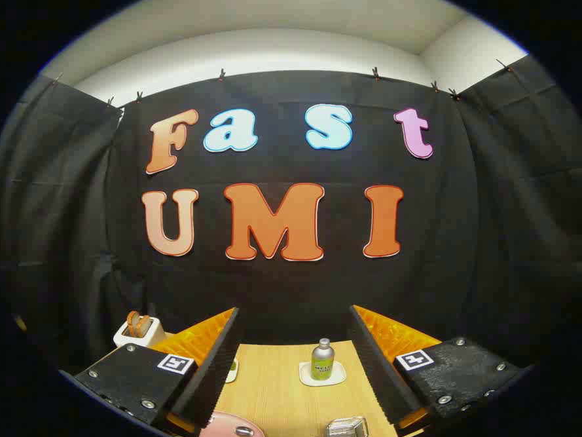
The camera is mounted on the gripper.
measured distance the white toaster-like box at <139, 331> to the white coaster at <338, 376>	60.4 centimetres.
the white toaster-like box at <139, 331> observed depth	41.4 centimetres.
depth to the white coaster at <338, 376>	45.5 centimetres.
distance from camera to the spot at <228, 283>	77.3 centimetres.
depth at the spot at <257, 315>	76.9 centimetres.
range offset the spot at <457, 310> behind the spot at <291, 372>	23.0 centimetres.
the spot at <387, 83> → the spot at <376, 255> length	93.5 centimetres.
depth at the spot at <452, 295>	74.1 centimetres.
